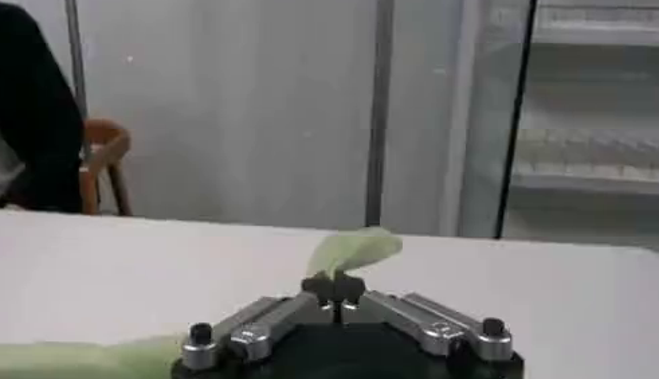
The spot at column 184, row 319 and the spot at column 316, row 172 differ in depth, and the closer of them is the spot at column 184, row 319.
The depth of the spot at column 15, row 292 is 0.42 meters.
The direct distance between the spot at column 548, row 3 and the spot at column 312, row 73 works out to 0.87 meters.
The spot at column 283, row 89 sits 1.82 meters from the camera.
